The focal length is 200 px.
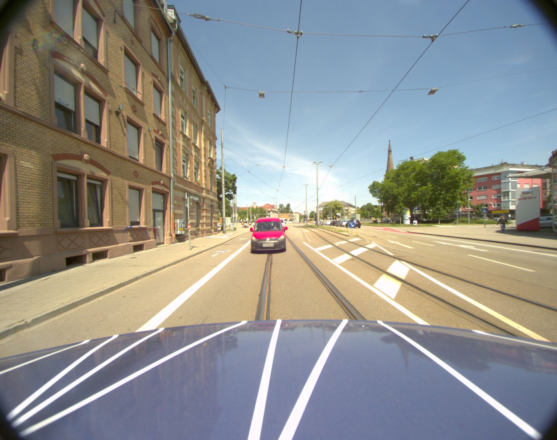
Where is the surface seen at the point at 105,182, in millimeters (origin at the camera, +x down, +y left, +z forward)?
(-1630, 7197, 8094)

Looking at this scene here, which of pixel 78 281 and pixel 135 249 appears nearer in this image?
pixel 78 281

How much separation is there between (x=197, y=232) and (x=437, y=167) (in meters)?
57.8

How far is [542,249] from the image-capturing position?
983 cm

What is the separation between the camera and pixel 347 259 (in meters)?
7.86

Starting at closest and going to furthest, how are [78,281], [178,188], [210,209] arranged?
[78,281]
[178,188]
[210,209]

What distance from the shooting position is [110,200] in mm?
8387

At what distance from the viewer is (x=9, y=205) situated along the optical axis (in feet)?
16.9

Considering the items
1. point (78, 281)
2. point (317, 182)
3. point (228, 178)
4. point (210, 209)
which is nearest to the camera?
point (78, 281)

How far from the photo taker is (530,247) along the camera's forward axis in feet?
34.3

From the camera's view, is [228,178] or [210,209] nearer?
[210,209]

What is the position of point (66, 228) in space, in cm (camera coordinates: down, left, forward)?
(21, 748, 686)

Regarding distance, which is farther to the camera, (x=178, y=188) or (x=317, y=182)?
(x=317, y=182)

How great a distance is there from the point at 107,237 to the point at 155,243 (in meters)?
3.34

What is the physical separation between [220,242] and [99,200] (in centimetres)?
864

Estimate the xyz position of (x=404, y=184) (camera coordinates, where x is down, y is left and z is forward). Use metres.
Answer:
(-11.23, -37.40, 58.62)

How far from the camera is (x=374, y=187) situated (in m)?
73.1

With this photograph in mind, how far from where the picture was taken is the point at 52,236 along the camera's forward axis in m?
6.09

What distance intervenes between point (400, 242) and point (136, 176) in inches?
648

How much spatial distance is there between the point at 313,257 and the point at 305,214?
171 feet

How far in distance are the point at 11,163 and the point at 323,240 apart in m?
15.3

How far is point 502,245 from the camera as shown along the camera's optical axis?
11.6m

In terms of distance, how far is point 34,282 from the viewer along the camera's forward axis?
18.3 feet
